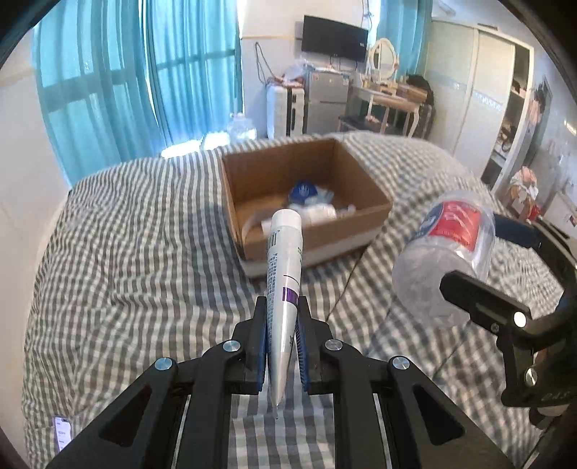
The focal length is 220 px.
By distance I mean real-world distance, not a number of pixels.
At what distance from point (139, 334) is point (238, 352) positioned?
25.7cm

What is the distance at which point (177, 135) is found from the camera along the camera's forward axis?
1.985 m

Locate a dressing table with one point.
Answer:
(390, 96)

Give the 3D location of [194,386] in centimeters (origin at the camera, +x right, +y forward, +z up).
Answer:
(-2.7, 5.6, -4.4)

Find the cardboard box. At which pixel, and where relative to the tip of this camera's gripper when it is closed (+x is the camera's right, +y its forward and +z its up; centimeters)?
[364, 220], offset (11.6, 15.4, 7.0)

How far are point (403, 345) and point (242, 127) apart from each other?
1.747 m

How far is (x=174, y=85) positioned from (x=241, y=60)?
27.69 inches

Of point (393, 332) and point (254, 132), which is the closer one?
point (393, 332)

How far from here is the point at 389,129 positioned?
148.1cm

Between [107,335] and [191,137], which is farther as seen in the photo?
[191,137]

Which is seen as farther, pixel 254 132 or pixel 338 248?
pixel 254 132

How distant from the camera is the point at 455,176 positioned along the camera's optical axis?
14.86 inches

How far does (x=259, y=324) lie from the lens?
0.095m

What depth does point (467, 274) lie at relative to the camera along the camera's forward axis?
0.079 metres

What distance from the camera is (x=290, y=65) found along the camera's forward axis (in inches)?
66.14

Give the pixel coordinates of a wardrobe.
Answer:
(468,89)

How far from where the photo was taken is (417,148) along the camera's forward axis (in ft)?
1.438

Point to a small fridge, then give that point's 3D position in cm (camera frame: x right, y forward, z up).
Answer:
(326,96), at (43.6, 168.0, 138.6)

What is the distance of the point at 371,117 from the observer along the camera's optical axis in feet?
5.331

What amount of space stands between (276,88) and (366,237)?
183.3cm

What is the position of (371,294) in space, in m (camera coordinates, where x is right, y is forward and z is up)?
(0.135, 0.302, -0.070)
